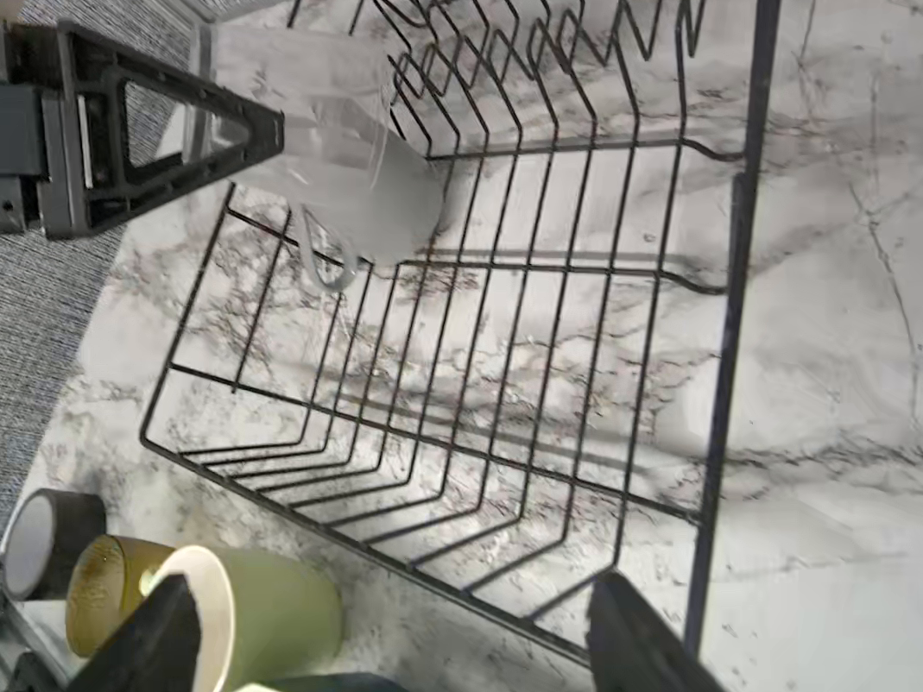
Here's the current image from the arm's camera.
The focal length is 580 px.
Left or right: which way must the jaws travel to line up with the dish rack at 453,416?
right
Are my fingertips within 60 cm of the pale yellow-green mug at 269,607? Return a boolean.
True
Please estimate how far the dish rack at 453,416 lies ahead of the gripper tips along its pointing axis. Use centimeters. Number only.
24.7
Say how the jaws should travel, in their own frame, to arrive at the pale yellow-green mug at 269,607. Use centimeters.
left: 7.0 / down: 21.4 / forward: 15.6
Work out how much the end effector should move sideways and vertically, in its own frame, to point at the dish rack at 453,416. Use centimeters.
right: 4.0 / down: 15.8
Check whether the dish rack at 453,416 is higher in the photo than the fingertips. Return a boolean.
True
